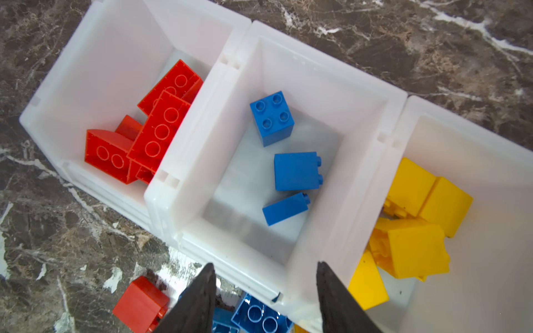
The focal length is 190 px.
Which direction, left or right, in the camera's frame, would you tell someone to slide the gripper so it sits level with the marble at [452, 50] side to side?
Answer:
right
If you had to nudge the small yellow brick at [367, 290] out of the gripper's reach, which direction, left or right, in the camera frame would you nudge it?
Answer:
right
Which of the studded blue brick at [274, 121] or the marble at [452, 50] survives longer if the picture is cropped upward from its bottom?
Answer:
the marble
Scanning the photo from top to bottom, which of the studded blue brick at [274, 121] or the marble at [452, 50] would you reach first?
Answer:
the marble
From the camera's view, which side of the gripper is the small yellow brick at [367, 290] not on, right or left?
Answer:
left
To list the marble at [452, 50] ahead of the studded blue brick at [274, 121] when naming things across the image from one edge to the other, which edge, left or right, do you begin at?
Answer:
right
